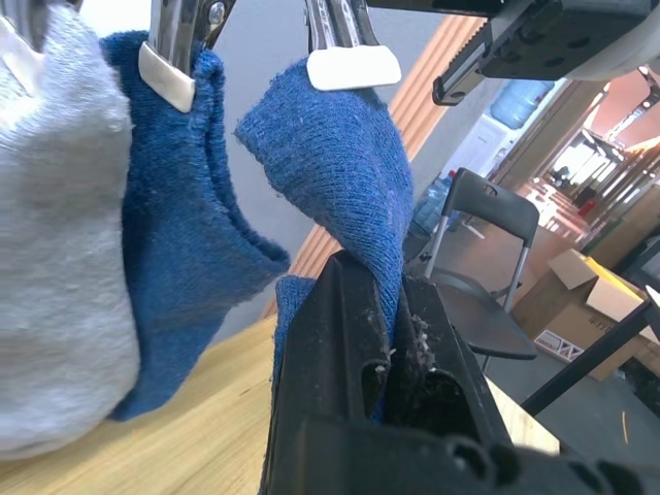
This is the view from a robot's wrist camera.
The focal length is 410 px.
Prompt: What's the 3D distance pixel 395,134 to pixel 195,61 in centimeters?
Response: ~5.3 cm

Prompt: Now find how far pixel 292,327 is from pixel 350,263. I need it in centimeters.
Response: ~1.7 cm

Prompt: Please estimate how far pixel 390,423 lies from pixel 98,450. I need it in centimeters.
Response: ~26.6 cm

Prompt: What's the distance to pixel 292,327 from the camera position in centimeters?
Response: ~7.0 cm

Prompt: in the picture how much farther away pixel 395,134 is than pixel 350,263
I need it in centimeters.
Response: ~2.1 cm

